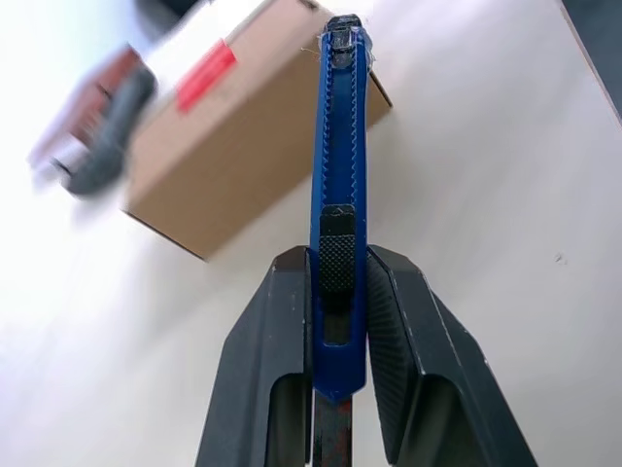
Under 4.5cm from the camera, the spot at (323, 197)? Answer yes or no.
No.
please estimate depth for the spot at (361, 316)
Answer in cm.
8.2cm.
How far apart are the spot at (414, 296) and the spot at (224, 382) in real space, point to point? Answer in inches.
1.4in.
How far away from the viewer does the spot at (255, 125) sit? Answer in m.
0.221m.
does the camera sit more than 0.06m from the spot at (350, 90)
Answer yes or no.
Yes.
